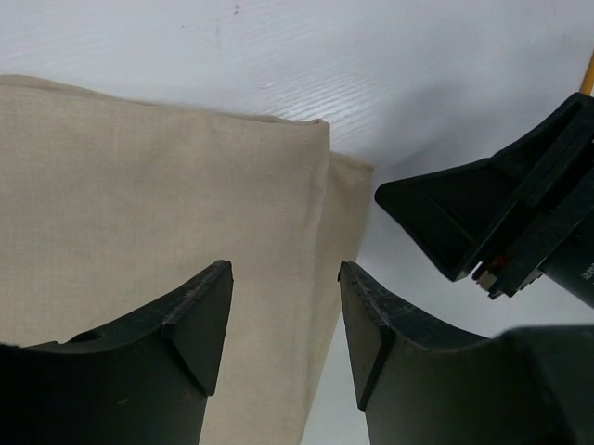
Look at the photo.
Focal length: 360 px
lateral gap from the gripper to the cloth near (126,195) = left by 10.9 centimeters
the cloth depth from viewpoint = 24.0 centimeters
